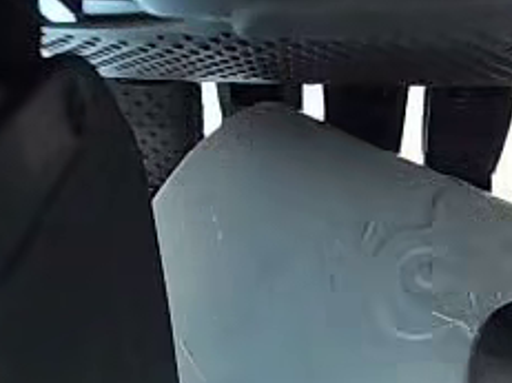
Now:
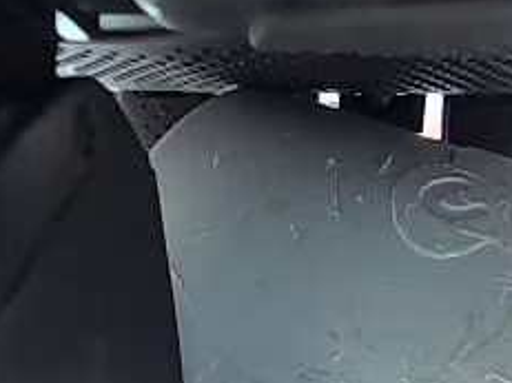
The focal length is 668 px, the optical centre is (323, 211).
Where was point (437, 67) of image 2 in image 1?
on the gripper
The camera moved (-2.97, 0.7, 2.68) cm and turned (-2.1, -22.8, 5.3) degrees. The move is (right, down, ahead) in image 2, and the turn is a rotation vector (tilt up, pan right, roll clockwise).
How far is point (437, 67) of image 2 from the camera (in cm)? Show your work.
Match in image 1: it moves with the camera, so can't triangulate
Depth by eye ≈ 7.5 cm
